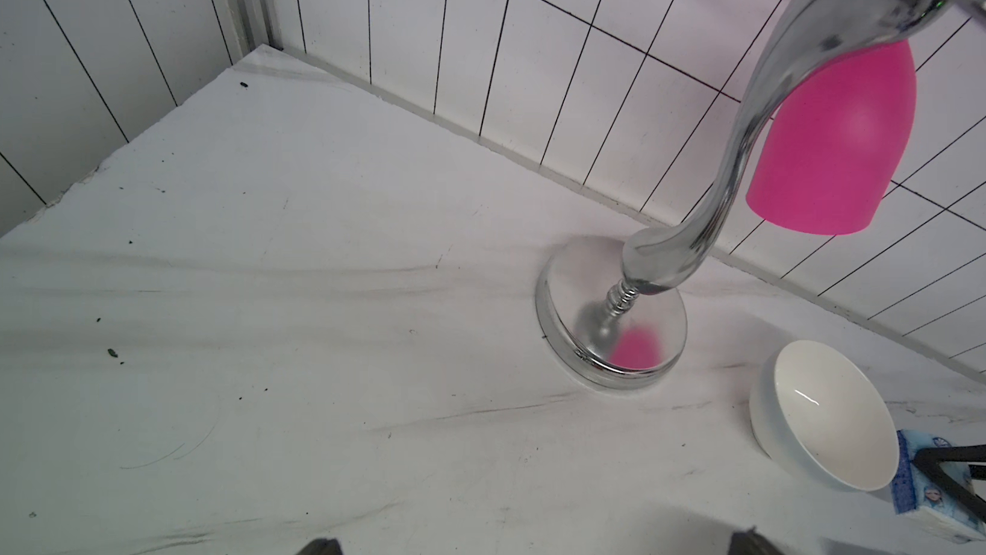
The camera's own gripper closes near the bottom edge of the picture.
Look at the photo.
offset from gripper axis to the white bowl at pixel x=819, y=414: Right by 28.0 centimeters / down by 15.4 centimeters.
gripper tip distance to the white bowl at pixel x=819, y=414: 39.8 centimeters.
